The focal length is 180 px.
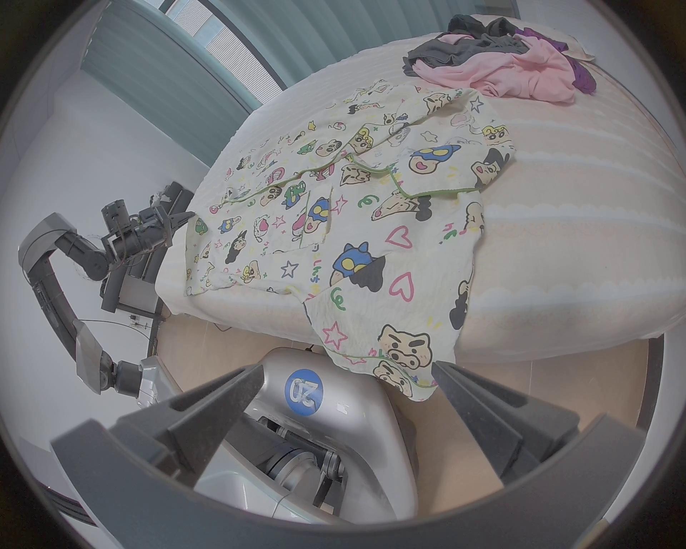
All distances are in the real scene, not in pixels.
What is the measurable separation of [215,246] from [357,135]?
1.137 feet

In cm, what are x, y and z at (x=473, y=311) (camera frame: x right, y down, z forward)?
(10.2, 2.9, 12.3)

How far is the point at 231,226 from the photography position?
34.1 cm

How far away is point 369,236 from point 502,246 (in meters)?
0.116

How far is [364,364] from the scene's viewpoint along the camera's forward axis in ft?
0.600

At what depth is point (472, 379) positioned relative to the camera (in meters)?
0.061

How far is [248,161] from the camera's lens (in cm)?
41.5

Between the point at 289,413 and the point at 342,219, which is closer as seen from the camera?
the point at 342,219

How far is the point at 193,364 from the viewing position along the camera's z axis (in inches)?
38.04

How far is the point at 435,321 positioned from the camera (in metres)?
0.132

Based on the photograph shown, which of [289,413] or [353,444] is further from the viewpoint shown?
[289,413]

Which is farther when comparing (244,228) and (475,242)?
(244,228)

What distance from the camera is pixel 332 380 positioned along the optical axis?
326mm

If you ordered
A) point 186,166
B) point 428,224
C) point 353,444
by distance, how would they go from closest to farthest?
point 428,224
point 353,444
point 186,166

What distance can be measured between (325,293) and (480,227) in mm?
145

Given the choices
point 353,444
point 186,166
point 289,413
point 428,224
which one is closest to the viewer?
point 428,224

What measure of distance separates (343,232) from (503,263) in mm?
149

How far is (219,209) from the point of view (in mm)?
412

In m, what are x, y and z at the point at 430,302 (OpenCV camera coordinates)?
(0.068, 0.022, 0.133)

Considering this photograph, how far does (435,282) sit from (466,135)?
0.637 ft

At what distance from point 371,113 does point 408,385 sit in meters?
0.400

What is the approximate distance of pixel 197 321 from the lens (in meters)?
1.112

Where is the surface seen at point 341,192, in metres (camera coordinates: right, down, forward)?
(-0.001, -0.096, 0.209)
